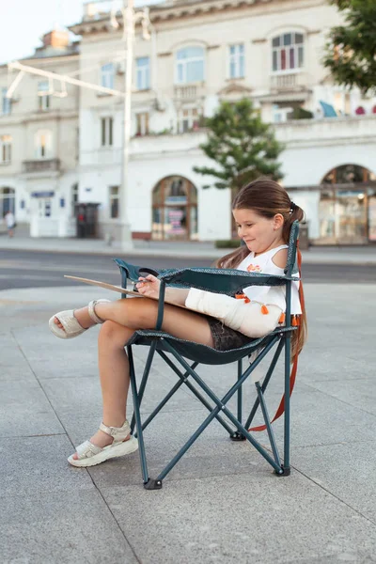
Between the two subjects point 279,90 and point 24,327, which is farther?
point 279,90

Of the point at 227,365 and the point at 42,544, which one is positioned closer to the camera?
the point at 42,544

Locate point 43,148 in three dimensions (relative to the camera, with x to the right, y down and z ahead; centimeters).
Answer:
(-941, -867, 4791)

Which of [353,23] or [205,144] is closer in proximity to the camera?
[353,23]

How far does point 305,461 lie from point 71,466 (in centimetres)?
107

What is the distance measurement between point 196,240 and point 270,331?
1363 inches

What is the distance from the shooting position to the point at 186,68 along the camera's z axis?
3953 centimetres

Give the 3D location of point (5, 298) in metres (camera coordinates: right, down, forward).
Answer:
(-2.76, 0.25, 11.07)

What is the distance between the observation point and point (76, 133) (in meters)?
46.7

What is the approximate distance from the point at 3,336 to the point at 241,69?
33.2 metres

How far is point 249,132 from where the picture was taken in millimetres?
28938

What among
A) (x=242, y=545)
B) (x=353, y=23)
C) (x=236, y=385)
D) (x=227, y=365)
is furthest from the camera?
(x=353, y=23)

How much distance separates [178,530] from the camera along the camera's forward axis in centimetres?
255

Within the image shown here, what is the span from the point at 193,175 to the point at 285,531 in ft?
116

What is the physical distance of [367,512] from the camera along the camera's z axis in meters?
2.74

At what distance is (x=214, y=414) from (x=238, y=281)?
556 millimetres

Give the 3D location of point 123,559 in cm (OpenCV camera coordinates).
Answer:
(-20, 88, 234)

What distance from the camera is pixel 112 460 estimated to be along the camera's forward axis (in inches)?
135

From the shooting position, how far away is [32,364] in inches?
232

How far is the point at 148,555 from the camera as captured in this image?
2.36 metres

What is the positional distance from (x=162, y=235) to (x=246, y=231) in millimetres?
35649

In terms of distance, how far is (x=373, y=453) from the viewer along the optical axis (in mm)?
3494

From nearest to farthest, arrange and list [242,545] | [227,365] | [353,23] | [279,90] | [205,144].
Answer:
1. [242,545]
2. [227,365]
3. [353,23]
4. [205,144]
5. [279,90]
